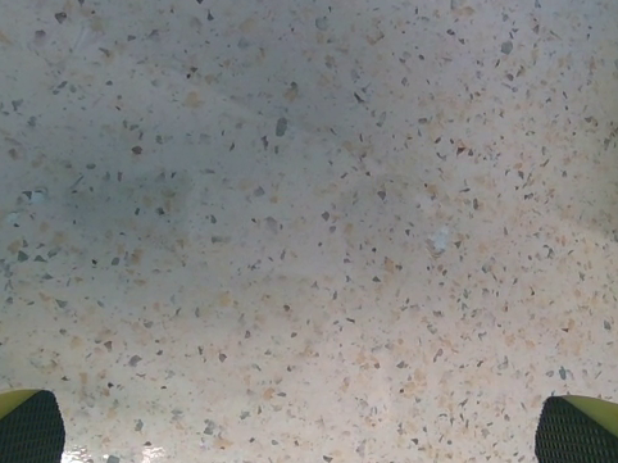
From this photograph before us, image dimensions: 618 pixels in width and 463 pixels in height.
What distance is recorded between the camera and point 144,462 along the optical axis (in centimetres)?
13.8

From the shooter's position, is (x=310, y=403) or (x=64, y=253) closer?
(x=64, y=253)

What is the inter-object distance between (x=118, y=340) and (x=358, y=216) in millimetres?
79

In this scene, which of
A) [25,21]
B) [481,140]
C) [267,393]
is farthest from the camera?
[481,140]

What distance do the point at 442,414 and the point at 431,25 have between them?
129 mm

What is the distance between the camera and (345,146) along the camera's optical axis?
0.15 meters

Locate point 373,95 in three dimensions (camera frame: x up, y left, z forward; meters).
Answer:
(0.042, -0.020, 0.156)

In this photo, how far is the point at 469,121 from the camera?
16.8 centimetres

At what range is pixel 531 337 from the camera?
0.18 meters

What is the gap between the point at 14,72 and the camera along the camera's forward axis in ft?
0.40

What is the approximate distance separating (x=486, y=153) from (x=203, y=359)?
11.4 centimetres

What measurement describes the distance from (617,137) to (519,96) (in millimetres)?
47

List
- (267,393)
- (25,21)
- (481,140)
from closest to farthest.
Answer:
(25,21)
(267,393)
(481,140)

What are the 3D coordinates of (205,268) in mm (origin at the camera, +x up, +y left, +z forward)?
(-11, 29, 141)

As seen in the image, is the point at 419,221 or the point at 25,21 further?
the point at 419,221

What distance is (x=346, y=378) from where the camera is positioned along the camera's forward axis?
157 mm

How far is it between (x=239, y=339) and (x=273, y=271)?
22 millimetres

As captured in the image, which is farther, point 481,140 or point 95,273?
point 481,140

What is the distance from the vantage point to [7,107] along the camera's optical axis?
0.403 feet

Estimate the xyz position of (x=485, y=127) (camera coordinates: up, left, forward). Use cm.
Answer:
(3.5, -5.9, 17.0)

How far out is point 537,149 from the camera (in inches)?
6.97

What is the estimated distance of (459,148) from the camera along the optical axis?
0.17m

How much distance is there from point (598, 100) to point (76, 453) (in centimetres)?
20.7
